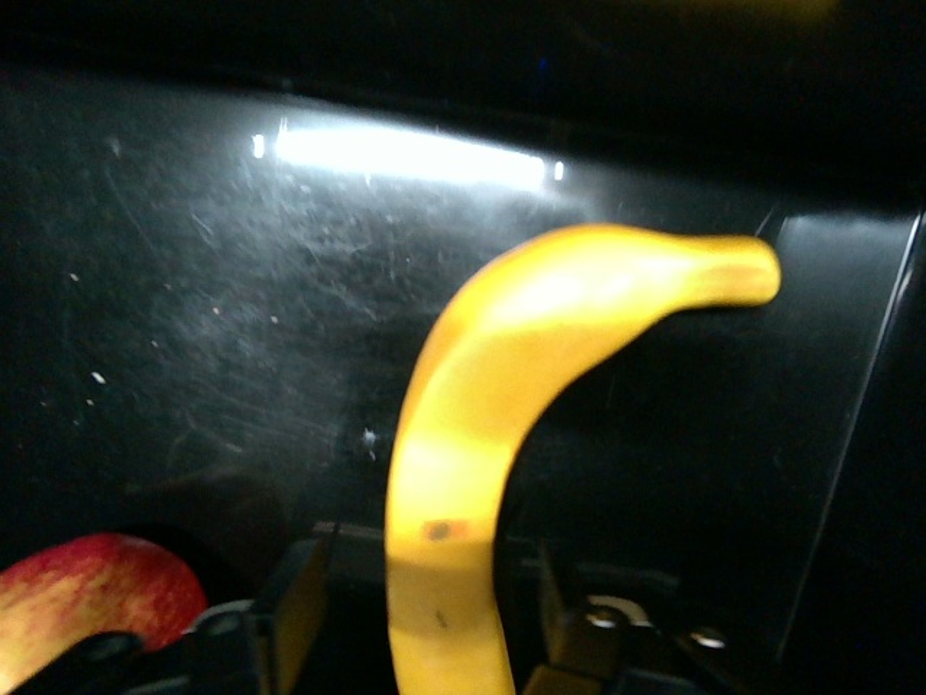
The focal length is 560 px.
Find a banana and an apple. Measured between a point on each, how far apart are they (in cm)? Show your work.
Banana: pixel (479, 390), depth ≈ 14.4 cm
Apple: pixel (87, 601), depth ≈ 15.6 cm
Difference in the image plane ≈ 12.5 cm
Depth difference = 15.6 - 14.4 = 1.2 cm
Distance = √(difference in the image plane² + depth difference²) = √(12.5² + 1.2²) = 12.6 cm
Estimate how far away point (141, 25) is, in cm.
15.0
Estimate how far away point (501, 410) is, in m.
0.147
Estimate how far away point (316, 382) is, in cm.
18.4
